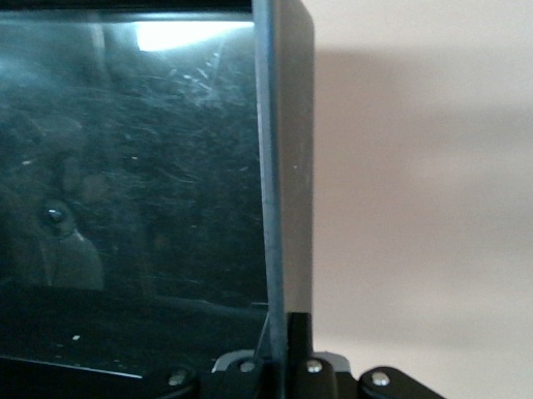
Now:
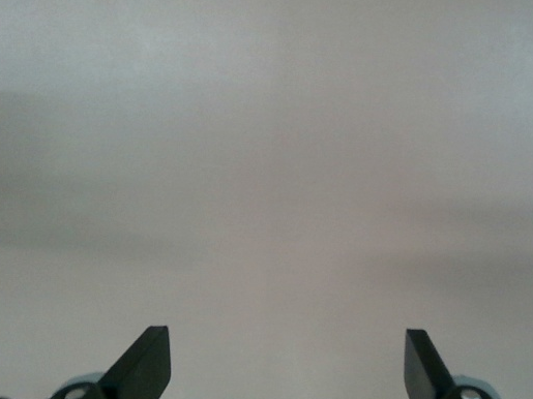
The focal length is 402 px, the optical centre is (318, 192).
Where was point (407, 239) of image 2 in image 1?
out of view
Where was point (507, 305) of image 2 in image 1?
out of view
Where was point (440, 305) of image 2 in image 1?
out of view
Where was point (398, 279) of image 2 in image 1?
out of view
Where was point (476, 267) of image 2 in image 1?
out of view
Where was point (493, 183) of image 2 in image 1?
out of view
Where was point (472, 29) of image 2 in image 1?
out of view
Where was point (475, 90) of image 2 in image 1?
out of view
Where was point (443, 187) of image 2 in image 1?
out of view
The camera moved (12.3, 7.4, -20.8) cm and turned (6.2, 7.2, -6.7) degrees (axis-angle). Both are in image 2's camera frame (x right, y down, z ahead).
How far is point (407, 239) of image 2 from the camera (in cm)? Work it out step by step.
In image 1: out of view, so can't triangulate
Estimated depth ≈ 54.6 cm
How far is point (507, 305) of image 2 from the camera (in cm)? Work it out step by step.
In image 1: out of view, so can't triangulate
Estimated depth ≈ 55.9 cm
